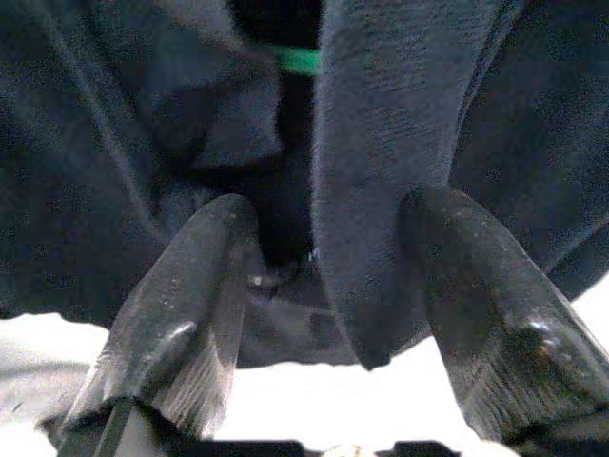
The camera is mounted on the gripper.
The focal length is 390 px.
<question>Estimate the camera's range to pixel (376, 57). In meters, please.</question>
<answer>Looks like 0.072m.</answer>
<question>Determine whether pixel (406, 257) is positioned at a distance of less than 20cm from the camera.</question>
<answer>Yes</answer>
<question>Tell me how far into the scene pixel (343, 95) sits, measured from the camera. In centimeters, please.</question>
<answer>Estimated at 7.6cm.</answer>
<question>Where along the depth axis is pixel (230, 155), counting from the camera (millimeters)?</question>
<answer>The camera is 109mm from pixel (230, 155).</answer>
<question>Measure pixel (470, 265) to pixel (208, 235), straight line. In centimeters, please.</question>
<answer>Estimated: 4.7cm.</answer>
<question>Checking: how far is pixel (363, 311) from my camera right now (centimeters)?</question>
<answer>The depth is 10.8cm.</answer>
